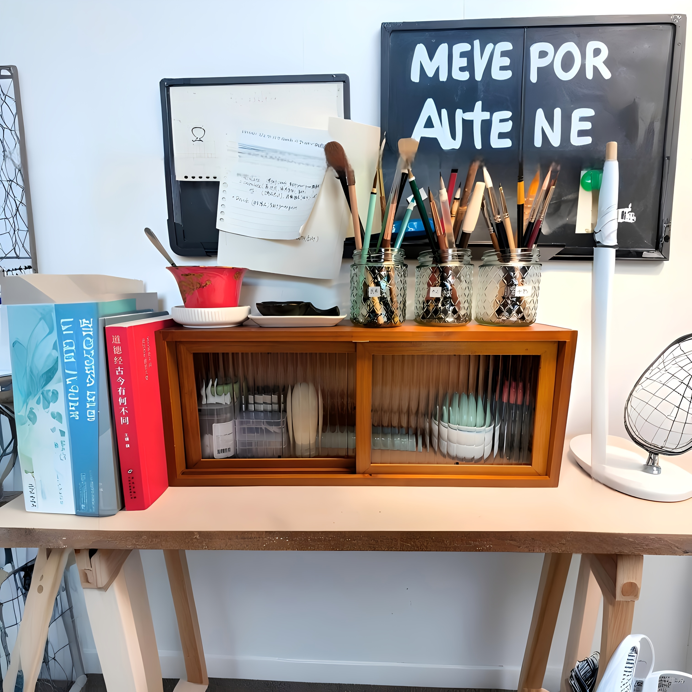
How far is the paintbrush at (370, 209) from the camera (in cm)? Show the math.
Edge pixels: (377, 169), (363, 259)
Actual span parallel to the image plane ≈ 14.7 cm
Span in pixels = √((377 - 363)² + (259 - 169)²) = 91 px
Focal length ≈ 380 px
Distance from the camera = focal length · actual span / span in pixels = 380 · 14.7 / 91 = 61.4 cm
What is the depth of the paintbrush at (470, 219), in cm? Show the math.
Edge pixels: (483, 182), (460, 248)
Actual span parallel to the image plane ≈ 11.2 cm
Span in pixels = √((483 - 460)² + (248 - 182)²) = 70 px
Distance from the camera = focal length · actual span / span in pixels = 380 · 11.2 / 70 = 60.8 cm
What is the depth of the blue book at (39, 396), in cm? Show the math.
Edge pixels: (30, 304), (49, 512)
Actual span parallel to the image plane ≈ 30.8 cm
Span in pixels = √((49 - 30)² + (512 - 304)²) = 209 px
Distance from the camera = focal length · actual span / span in pixels = 380 · 30.8 / 209 = 56.0 cm
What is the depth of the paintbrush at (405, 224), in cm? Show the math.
Edge pixels: (413, 195), (398, 248)
Actual span parallel to the image plane ≈ 9.0 cm
Span in pixels = √((413 - 398)² + (248 - 195)²) = 55 px
Distance from the camera = focal length · actual span / span in pixels = 380 · 9.0 / 55 = 62.2 cm
